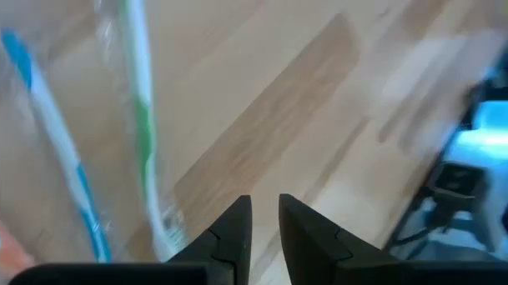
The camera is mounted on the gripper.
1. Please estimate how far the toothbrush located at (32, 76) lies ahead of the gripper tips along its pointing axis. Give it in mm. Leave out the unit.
28
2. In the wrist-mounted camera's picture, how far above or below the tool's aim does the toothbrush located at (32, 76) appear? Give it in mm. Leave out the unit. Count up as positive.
47
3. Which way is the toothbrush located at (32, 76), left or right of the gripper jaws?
left
